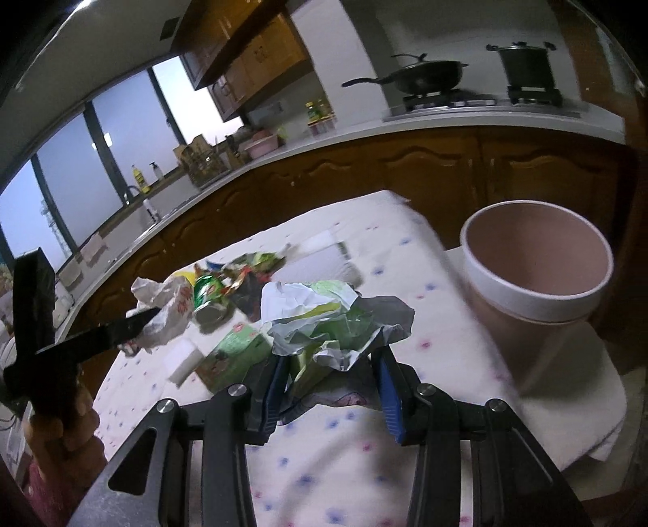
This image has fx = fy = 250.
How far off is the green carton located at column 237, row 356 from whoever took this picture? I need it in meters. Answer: 0.234 meters.
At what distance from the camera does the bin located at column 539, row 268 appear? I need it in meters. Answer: 0.286 meters.
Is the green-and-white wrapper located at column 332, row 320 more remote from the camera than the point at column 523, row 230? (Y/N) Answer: N.
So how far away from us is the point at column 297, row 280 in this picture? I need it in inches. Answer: 11.9 inches.
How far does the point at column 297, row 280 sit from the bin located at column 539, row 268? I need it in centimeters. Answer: 36.7 centimeters.
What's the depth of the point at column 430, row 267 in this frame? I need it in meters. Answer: 0.273 meters.
